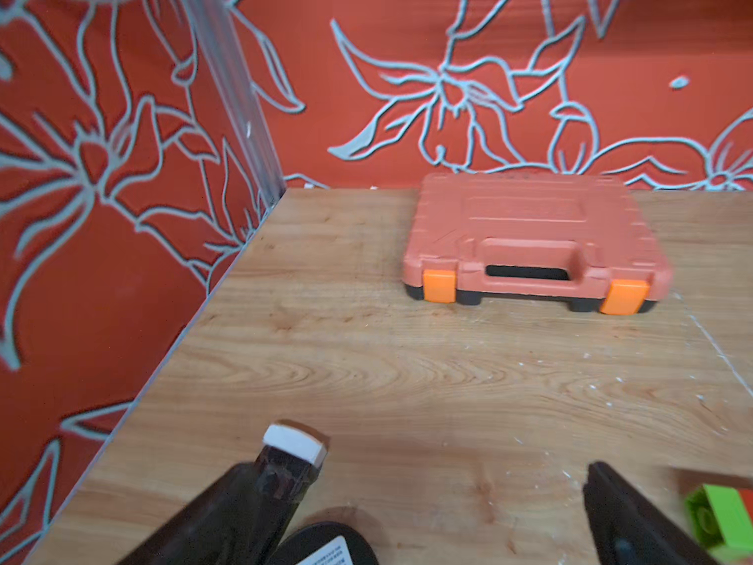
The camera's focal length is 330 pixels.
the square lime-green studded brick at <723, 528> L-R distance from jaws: right 18.5 cm
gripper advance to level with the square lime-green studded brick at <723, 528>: 5.7 cm
